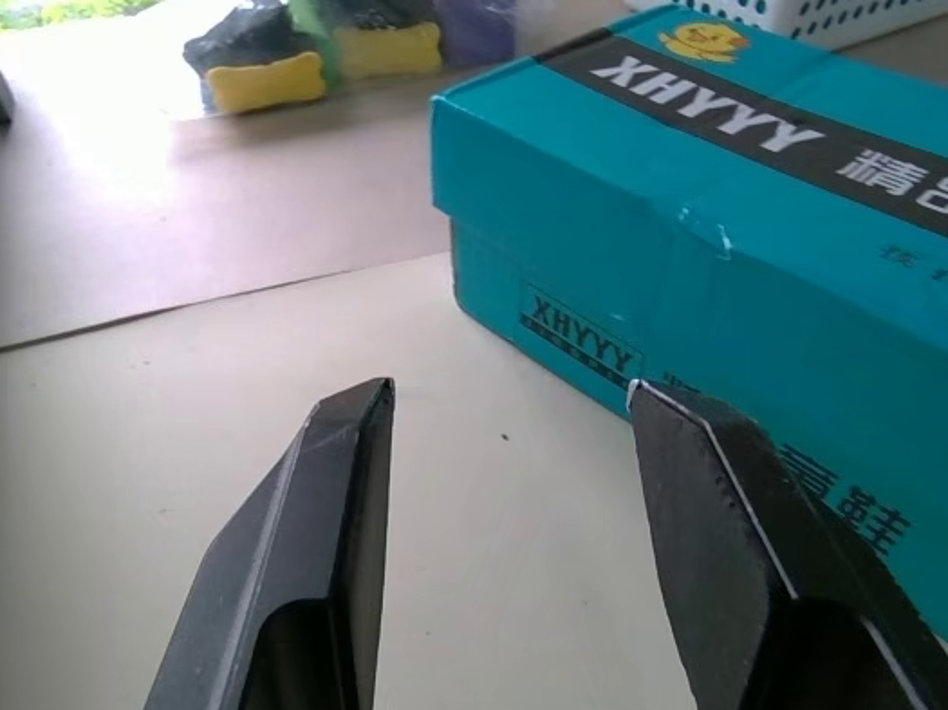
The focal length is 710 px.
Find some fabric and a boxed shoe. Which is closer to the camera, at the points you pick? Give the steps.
Fabric: at (389, 51), depth ≈ 42.4 cm
Boxed shoe: at (746, 215), depth ≈ 18.3 cm
Comparison: 18.3 < 42.4
Closer to the camera: boxed shoe
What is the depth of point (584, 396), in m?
0.26
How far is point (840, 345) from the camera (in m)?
0.17
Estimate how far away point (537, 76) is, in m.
0.24
